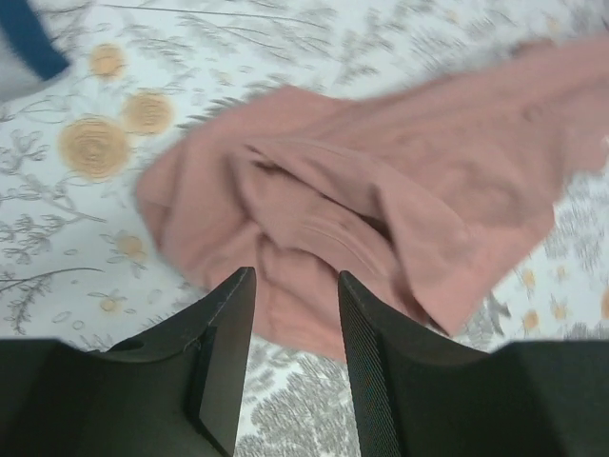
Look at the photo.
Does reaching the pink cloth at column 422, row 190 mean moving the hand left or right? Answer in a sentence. To center on the pink cloth at column 422, row 190, the arm must translate right.
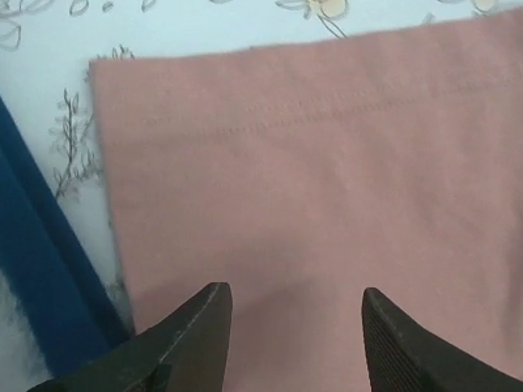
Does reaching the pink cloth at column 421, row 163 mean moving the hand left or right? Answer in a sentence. To center on the pink cloth at column 421, row 163, the arm must translate right.
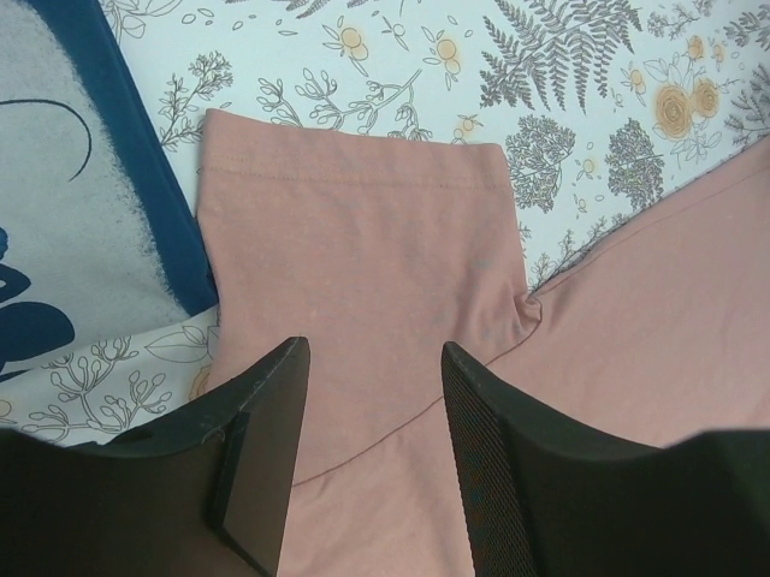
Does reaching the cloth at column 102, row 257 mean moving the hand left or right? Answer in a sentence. To center on the cloth at column 102, row 257, the arm must translate left.
